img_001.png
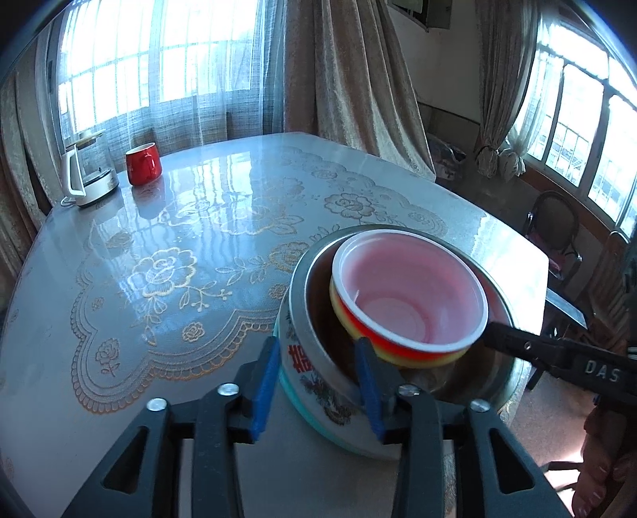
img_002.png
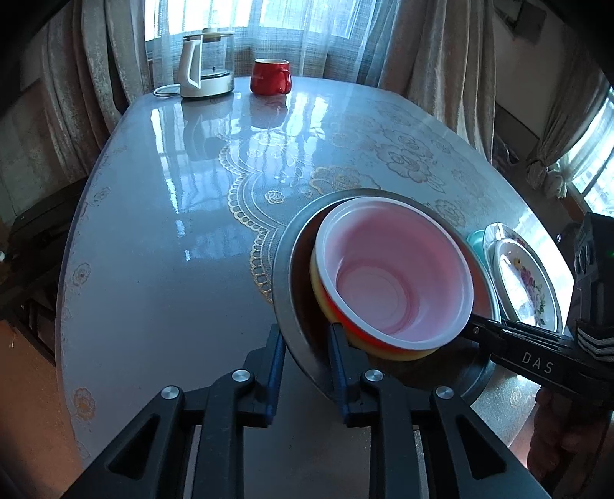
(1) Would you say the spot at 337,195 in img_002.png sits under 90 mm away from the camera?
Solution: no
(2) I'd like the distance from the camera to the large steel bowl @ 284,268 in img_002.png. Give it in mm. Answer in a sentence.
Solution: Looking through the camera, the large steel bowl @ 284,268 in img_002.png is about 133 mm away.
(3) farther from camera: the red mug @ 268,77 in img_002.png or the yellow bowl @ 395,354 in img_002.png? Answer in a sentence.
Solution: Of the pair the red mug @ 268,77 in img_002.png and the yellow bowl @ 395,354 in img_002.png, the one farther out is the red mug.
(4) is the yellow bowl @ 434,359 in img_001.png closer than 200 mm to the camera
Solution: yes
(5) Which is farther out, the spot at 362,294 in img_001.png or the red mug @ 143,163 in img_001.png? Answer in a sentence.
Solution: Given the spot at 362,294 in img_001.png and the red mug @ 143,163 in img_001.png, the farther one from the lens is the red mug @ 143,163 in img_001.png.
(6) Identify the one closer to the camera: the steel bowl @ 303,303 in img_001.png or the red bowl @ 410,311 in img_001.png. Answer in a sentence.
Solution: Looking at the steel bowl @ 303,303 in img_001.png and the red bowl @ 410,311 in img_001.png, what sits nearer the lens is the steel bowl.
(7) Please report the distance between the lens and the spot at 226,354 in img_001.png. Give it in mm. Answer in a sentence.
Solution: The picture puts the spot at 226,354 in img_001.png at a depth of 189 mm.
